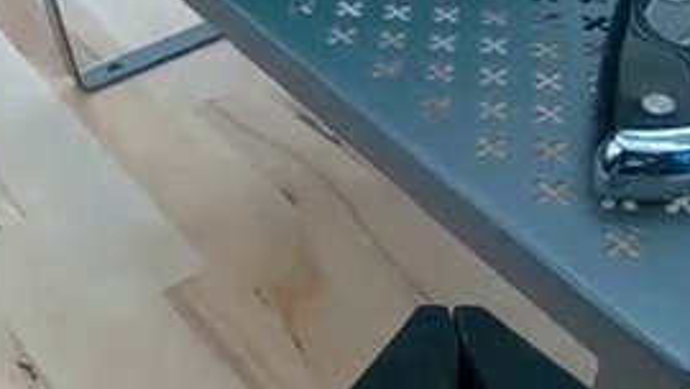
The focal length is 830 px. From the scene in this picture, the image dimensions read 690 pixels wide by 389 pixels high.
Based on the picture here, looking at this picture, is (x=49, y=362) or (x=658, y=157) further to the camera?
(x=49, y=362)

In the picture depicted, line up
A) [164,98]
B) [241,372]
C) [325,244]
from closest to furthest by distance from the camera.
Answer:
[241,372] < [325,244] < [164,98]

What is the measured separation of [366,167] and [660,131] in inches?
8.65

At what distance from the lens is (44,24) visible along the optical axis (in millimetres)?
445

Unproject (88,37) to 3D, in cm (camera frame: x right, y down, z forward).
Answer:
(-13.3, -8.2, 43.4)

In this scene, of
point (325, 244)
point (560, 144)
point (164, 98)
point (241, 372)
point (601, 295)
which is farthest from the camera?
point (164, 98)

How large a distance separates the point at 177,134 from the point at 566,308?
0.874 feet

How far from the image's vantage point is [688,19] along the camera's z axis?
0.163 m

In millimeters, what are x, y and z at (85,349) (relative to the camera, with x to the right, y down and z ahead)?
(-91, 55, 295)

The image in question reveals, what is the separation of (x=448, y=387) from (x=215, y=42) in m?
0.369

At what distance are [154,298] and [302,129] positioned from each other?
107mm

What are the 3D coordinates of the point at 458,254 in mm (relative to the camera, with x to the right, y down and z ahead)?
(44, 23, 318)

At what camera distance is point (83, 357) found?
29.2 centimetres

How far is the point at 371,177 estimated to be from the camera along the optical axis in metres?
0.350

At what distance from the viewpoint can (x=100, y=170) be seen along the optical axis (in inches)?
14.20

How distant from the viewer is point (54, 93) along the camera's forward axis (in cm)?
40.0

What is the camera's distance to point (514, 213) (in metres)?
0.146

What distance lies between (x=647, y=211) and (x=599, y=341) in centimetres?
2.6

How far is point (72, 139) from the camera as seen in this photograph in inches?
14.83

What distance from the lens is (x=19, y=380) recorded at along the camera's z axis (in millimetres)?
287

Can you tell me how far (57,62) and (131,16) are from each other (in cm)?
4.9

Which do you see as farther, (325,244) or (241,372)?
(325,244)

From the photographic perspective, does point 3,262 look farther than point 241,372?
Yes
